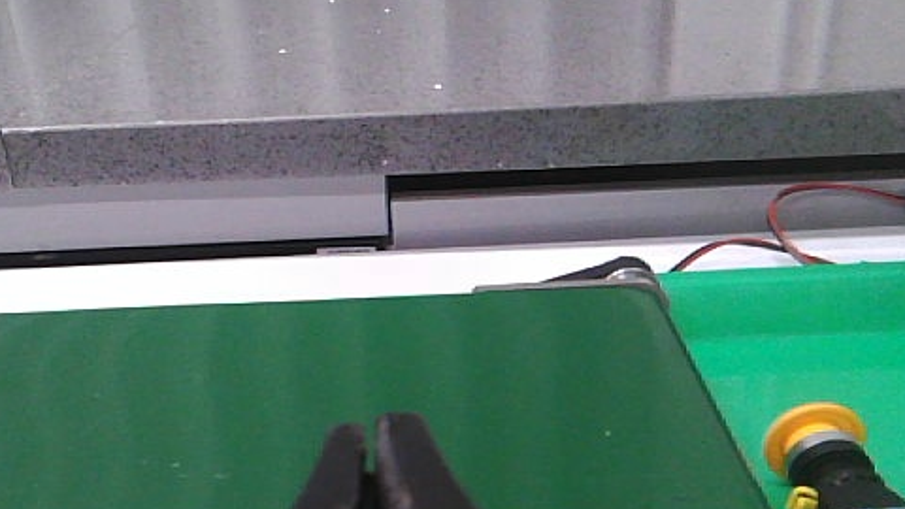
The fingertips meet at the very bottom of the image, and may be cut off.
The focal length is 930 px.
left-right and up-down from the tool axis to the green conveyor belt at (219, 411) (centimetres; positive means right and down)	(-5.6, 10.4)
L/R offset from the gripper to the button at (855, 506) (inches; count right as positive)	6.5
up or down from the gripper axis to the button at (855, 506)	down
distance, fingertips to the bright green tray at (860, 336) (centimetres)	42.6
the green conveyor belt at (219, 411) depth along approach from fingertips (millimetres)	191
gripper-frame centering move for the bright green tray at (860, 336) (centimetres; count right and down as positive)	(24.1, 13.8)
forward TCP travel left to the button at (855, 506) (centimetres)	17.4
